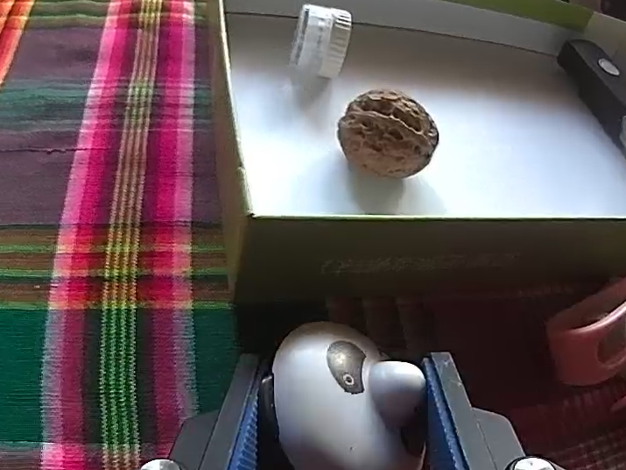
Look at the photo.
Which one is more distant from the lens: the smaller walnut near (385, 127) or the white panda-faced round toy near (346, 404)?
smaller walnut
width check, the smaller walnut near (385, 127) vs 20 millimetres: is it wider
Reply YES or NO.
YES.
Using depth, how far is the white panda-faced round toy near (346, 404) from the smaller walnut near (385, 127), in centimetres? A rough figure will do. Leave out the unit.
9
